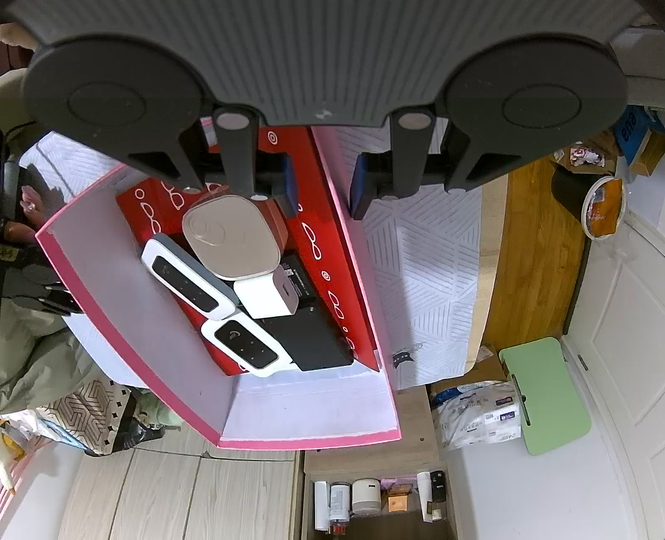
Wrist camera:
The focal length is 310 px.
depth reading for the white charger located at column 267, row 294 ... 25.5 centimetres
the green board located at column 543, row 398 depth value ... 109.6 centimetres
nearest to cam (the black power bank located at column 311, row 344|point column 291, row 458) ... the black power bank located at column 311, row 344
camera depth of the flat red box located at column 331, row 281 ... 26.0 centimetres
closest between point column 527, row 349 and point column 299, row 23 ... point column 299, row 23
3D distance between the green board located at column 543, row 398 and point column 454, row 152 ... 151.1 centimetres
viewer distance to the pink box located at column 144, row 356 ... 23.8 centimetres
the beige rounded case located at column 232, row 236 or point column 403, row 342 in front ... the beige rounded case located at column 232, row 236
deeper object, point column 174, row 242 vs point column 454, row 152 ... point column 174, row 242
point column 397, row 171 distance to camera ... 8.1 centimetres
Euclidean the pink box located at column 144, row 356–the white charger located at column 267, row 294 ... 12.7 centimetres
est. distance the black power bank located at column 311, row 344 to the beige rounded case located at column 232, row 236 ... 13.6 centimetres
